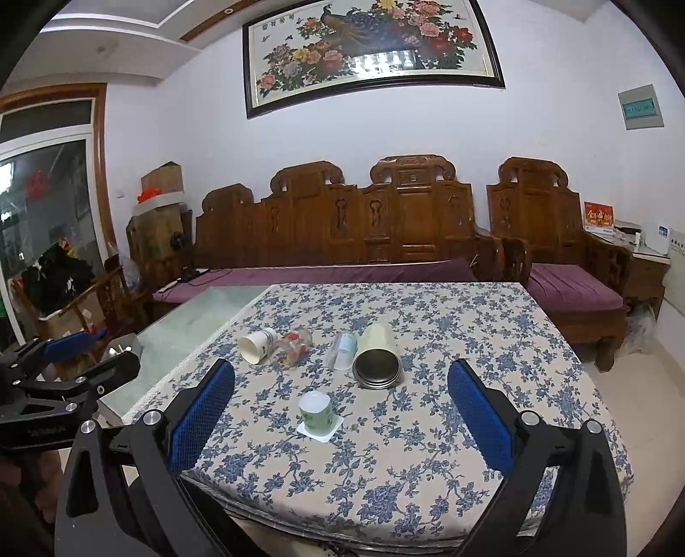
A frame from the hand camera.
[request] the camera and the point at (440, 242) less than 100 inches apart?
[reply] Yes
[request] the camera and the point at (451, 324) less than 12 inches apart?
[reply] No
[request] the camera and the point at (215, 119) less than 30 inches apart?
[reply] No
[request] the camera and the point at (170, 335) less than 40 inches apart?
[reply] Yes
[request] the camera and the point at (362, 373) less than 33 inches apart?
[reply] Yes
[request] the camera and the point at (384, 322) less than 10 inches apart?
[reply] No
